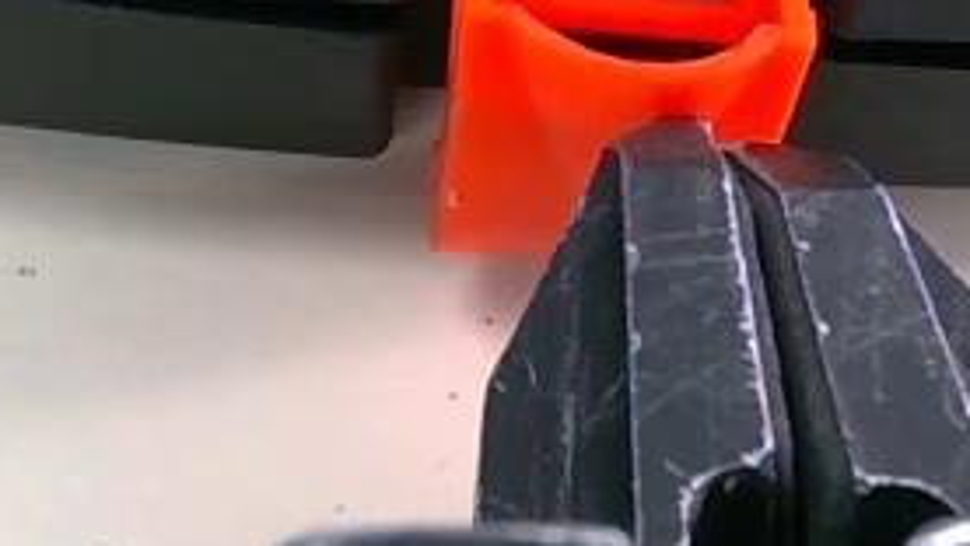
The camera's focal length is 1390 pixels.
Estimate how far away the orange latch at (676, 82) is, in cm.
11.3
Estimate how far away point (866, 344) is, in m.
0.070
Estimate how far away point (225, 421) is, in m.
0.123
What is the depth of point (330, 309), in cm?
13.1
